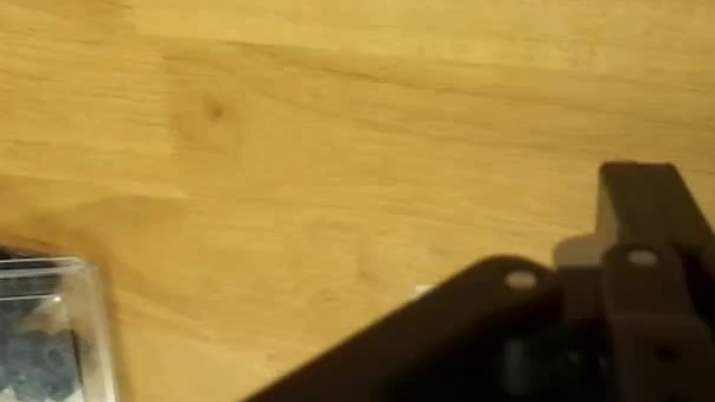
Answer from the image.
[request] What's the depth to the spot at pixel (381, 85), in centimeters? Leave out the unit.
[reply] 34.4
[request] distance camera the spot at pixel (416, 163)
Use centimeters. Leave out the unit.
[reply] 35.2
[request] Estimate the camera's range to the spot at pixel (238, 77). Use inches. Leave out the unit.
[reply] 14.6
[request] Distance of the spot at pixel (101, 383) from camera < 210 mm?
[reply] nope
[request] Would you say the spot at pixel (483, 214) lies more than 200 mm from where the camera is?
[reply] yep
